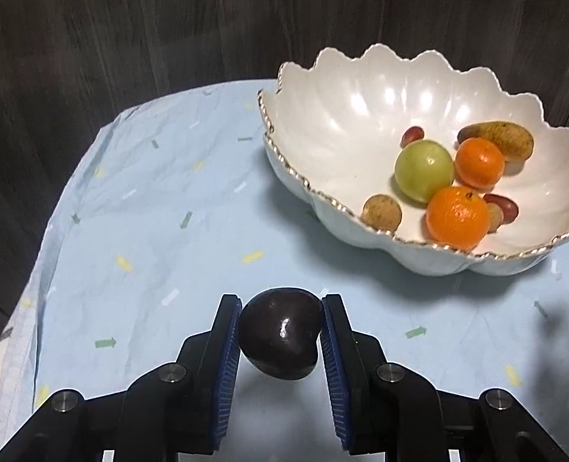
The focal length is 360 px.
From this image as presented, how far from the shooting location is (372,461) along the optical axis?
0.519ft

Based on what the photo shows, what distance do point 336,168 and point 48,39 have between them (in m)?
0.366

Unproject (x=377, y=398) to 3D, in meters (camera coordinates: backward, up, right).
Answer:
(-0.072, -0.037, 0.020)

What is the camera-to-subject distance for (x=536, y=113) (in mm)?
285

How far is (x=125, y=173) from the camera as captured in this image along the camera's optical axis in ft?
1.006

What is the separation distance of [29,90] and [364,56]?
15.80 inches

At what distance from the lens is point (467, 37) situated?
470 mm

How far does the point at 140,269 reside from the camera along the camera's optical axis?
0.239 meters

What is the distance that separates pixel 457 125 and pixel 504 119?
0.053 m

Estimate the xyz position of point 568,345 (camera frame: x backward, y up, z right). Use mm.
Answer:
(-187, -84, 199)

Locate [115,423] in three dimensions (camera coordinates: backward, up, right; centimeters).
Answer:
(-6.5, -4.2, -3.6)

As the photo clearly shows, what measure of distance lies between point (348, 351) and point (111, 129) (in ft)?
1.195

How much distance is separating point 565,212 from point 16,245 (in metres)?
0.674

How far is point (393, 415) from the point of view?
0.217ft

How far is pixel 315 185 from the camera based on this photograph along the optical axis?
10.90 inches

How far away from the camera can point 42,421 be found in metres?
0.054

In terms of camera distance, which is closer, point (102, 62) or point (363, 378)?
point (363, 378)

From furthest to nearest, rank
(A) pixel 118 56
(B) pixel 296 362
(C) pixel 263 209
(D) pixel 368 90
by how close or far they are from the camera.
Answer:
(A) pixel 118 56
(D) pixel 368 90
(C) pixel 263 209
(B) pixel 296 362

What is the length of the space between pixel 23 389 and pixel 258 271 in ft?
0.591

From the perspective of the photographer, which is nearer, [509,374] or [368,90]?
[509,374]

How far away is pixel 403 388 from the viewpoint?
7.0cm

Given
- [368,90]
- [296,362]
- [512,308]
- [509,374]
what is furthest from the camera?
[368,90]

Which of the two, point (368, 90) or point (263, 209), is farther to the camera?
point (368, 90)
